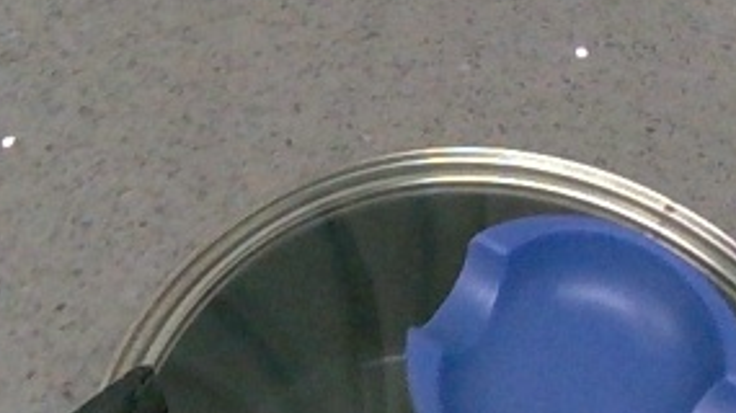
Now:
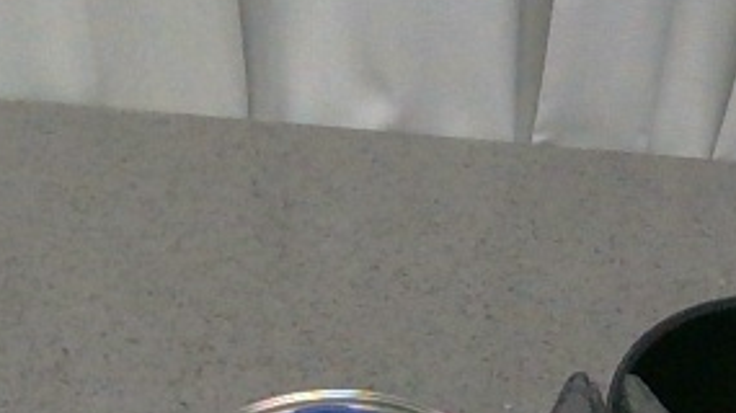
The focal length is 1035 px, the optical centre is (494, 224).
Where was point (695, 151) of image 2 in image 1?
out of view
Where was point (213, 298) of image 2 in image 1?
out of view
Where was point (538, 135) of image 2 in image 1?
out of view
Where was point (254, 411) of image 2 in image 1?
out of view
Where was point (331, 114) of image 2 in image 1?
out of view
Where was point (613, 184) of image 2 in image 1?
out of view
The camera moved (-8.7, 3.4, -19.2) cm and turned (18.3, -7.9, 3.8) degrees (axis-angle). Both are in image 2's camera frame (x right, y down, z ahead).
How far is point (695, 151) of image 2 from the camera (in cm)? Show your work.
In image 1: out of view, so can't triangulate
Depth by eye ~ 71.4 cm
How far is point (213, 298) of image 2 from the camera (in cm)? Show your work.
In image 1: out of view, so can't triangulate
Depth by eye ~ 55.2 cm
